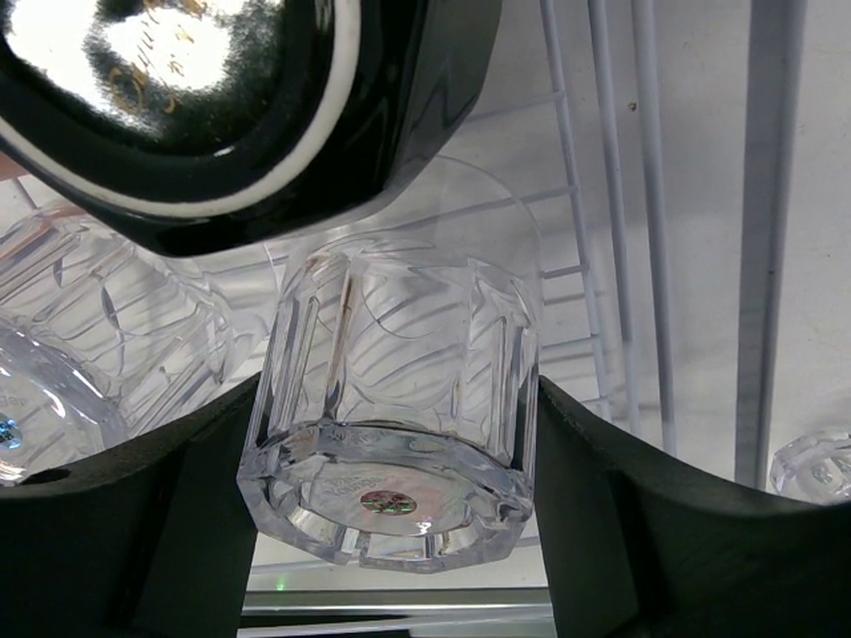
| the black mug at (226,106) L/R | left |
